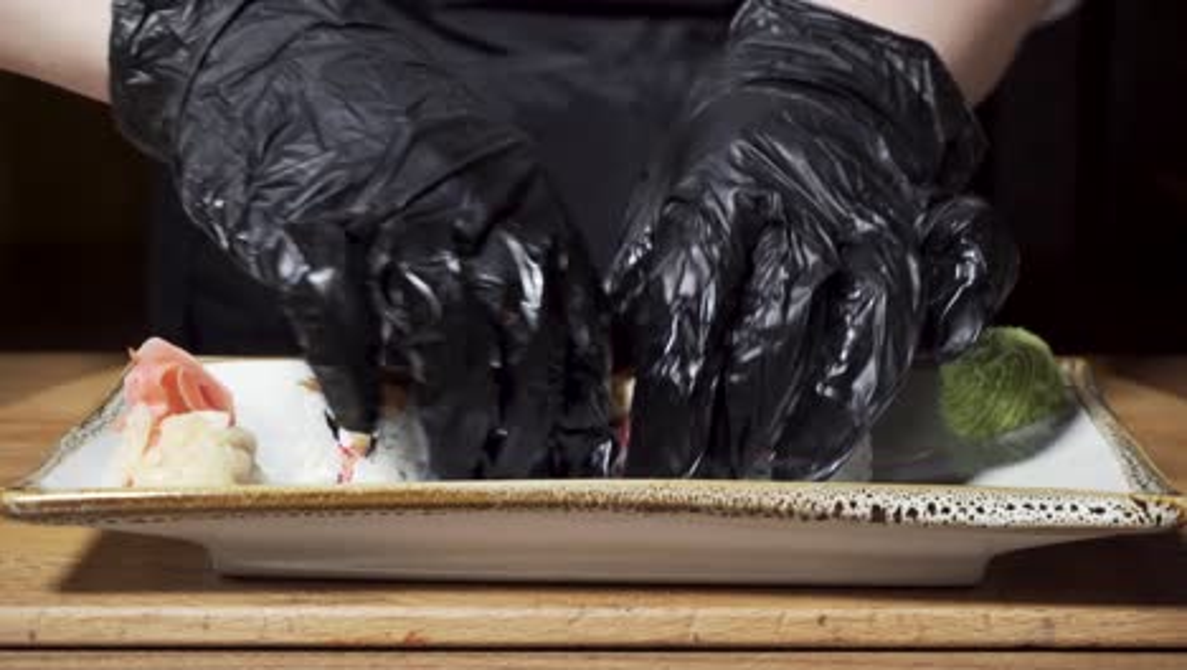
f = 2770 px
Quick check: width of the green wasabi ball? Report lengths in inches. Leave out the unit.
1.4
